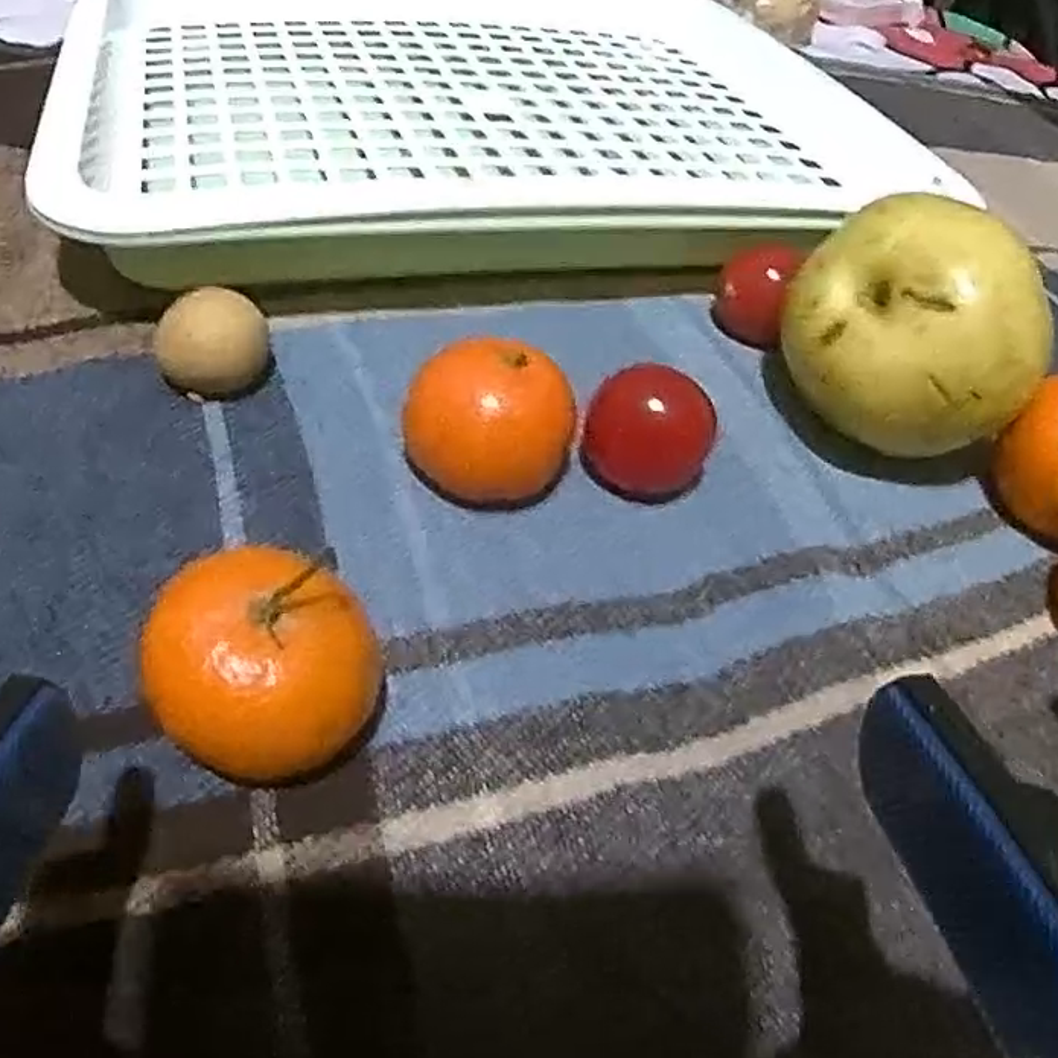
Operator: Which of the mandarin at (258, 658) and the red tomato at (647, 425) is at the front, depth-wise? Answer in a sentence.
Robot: Between the mandarin at (258, 658) and the red tomato at (647, 425), the one closer to the camera is the mandarin.
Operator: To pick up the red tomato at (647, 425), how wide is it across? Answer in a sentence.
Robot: The red tomato at (647, 425) is approximately 2.8 centimetres in width.
